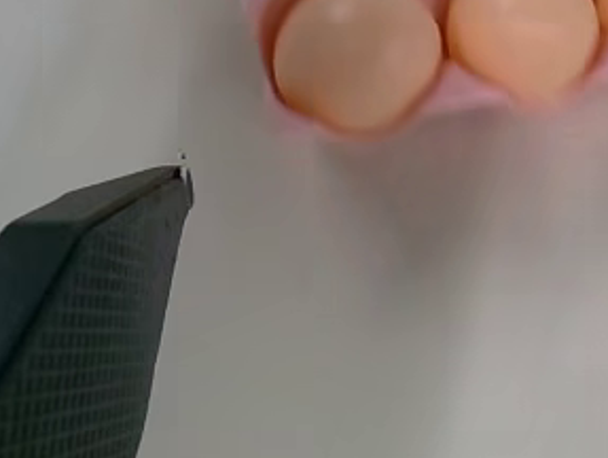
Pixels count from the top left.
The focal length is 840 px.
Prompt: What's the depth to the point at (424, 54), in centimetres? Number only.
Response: 19.0

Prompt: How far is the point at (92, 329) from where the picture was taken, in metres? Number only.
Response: 0.077

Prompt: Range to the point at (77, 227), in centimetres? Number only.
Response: 7.8

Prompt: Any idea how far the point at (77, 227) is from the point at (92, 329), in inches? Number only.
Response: 0.3

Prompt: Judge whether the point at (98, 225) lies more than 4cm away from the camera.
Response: yes

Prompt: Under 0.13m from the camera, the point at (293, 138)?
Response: no

